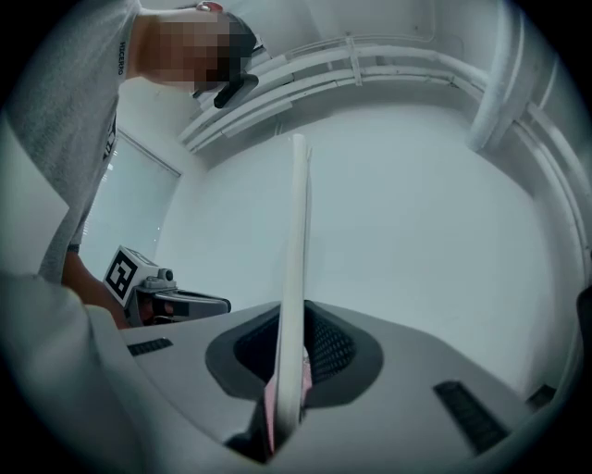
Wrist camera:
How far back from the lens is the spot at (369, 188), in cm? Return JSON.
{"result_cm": 68.1}

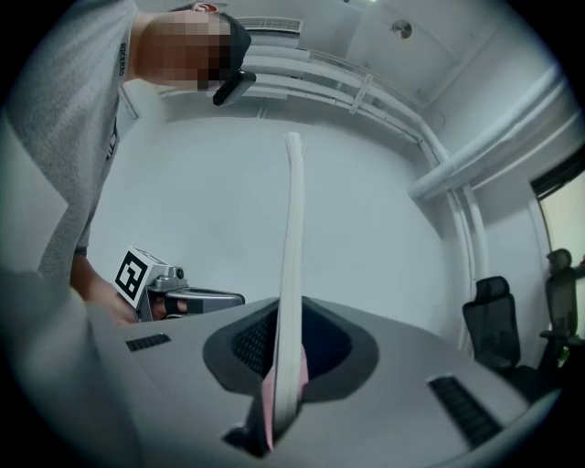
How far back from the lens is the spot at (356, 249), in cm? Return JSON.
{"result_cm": 85.3}

